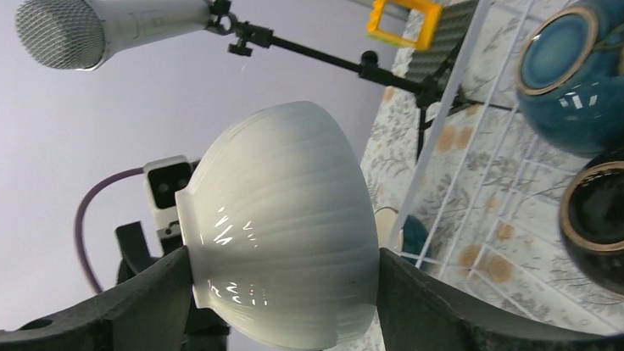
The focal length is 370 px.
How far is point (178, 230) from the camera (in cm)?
33.6
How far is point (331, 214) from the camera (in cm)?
12.6
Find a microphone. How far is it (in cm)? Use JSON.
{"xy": [74, 31], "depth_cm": 22.0}
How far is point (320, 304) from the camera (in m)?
0.132
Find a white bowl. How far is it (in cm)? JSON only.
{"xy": [275, 207], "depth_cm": 12.7}
